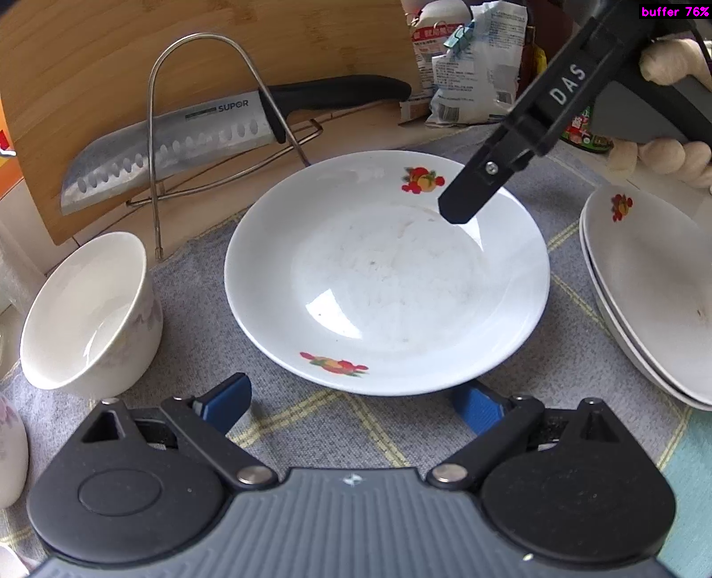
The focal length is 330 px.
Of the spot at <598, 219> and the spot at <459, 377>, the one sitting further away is the spot at <598, 219>.
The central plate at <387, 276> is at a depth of one hundred ninety-four millimetres.
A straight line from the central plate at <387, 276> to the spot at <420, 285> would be twenty millimetres long.
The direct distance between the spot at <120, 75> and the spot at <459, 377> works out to two hundred eighty-four millimetres.
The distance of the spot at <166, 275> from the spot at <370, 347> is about one hundred fifty-nine millimetres.
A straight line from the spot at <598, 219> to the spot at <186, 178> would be three hundred seventy-one millimetres long.
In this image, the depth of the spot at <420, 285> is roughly one hundred eighty-eight millimetres.
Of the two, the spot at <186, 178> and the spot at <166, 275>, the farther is the spot at <186, 178>.
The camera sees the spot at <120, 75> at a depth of one hundred fifty-two millimetres.
